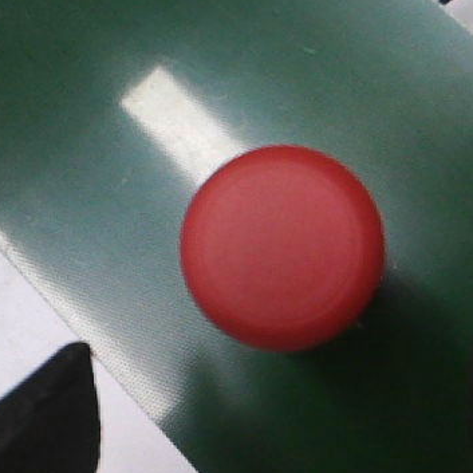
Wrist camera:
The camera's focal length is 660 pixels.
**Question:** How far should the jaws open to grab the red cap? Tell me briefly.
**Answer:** Close to 1.5 inches.

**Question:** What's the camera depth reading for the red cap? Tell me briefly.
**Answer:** 4.6 inches or so.

